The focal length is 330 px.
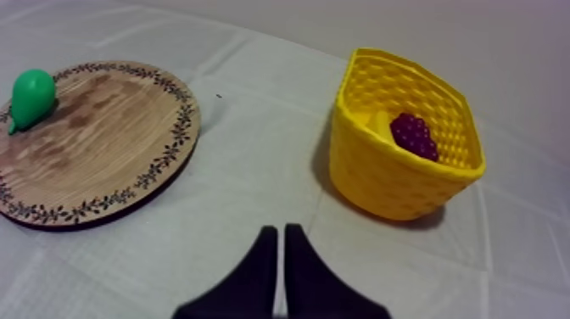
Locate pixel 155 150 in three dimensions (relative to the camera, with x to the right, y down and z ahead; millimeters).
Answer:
(-155, -11, 346)

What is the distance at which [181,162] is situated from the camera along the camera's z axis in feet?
1.107

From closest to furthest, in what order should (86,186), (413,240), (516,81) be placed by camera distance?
1. (86,186)
2. (413,240)
3. (516,81)

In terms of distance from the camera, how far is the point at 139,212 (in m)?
0.296

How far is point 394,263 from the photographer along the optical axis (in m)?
0.321

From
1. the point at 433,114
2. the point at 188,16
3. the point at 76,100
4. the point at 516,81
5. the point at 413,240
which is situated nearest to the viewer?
the point at 413,240

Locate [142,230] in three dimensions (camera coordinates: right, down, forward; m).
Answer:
(-0.144, 0.066, 0.284)

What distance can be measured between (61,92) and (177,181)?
0.827ft

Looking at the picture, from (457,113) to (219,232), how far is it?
1.152ft

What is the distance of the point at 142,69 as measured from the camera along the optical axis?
17.65 inches

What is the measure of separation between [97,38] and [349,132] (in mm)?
507

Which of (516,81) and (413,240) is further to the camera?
(516,81)

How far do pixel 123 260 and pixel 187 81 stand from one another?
11.61 inches

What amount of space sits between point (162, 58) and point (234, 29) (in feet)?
0.602

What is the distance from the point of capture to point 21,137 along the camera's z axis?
12.29 inches

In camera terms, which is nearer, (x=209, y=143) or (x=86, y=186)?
(x=86, y=186)

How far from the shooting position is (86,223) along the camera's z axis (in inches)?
10.59

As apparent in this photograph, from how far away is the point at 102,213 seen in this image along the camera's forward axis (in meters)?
0.272

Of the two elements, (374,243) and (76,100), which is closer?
(374,243)

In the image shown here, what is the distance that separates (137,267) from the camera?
0.841 feet

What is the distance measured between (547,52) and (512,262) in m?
0.433

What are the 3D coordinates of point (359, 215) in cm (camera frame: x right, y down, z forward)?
(7.2, 6.1, 35.8)

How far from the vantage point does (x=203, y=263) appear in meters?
0.278
